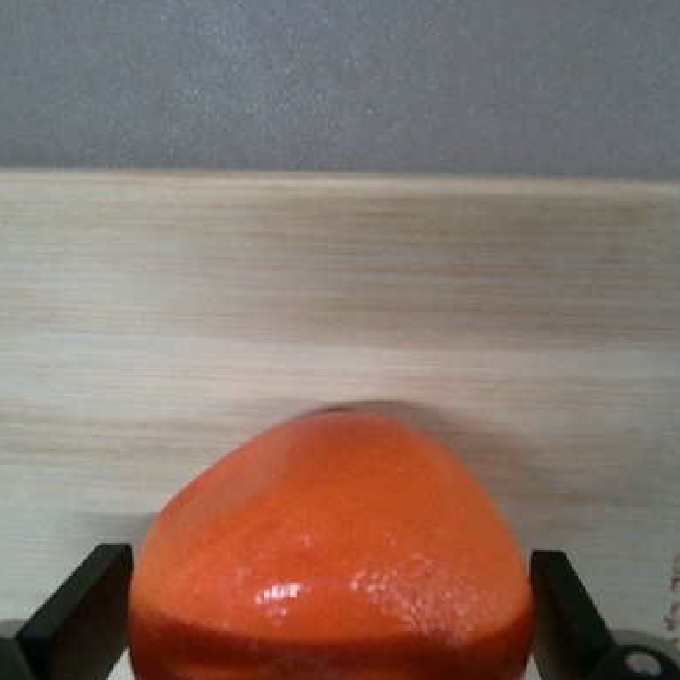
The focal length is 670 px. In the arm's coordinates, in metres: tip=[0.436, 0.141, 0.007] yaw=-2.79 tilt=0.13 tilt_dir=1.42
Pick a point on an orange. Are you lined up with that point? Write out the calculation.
Orange: pixel (332, 578)
Spot straight below the gripper: (332, 586)
Offset right in the picture ~ 0.007 m
Offset up in the picture ~ 0.034 m
Picture right, in the arm's axes = (cos(yaw), sin(yaw)) = (cos(-2.79), sin(-2.79)) = (-0.939, -0.344)
Picture up, in the arm's axes = (-sin(yaw), cos(yaw)) = (0.344, -0.939)
Move = offset right * picture right + offset up * picture up = 0.007 * (-0.939, -0.344) + 0.034 * (0.344, -0.939) = (0.005, -0.034) m
Goal = tip + move = (0.436, 0.141) + (0.005, -0.034) = (0.441, 0.107) m
Length of the move = sqrt(0.005**2 + (-0.034)**2) = 0.034 m
Lined up (within 0.02 m)? 0.034 >= 0.02, so no
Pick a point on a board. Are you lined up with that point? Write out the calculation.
Board: pixel (335, 292)
Spot straight below the gripper: (332, 586)
Offset right in the picture ~ 0.003 m
Offset up in the picture ~ 0.073 m
Picture right, in the arm's axes = (cos(yaw), sin(yaw)) = (cos(-2.79), sin(-2.79)) = (-0.939, -0.344)
Picture up, in the arm's axes = (-sin(yaw), cos(yaw)) = (0.344, -0.939)
Move = offset right * picture right + offset up * picture up = 0.003 * (-0.939, -0.344) + 0.073 * (0.344, -0.939) = (0.022, -0.070) m
Goal = tip + move = (0.436, 0.141) + (0.022, -0.070) = (0.458, 0.071) m
Length of the move = sqrt(0.022**2 + (-0.070)**2) = 0.073 m
Lined up (within 0.02 m)? 0.073 >= 0.02, so no
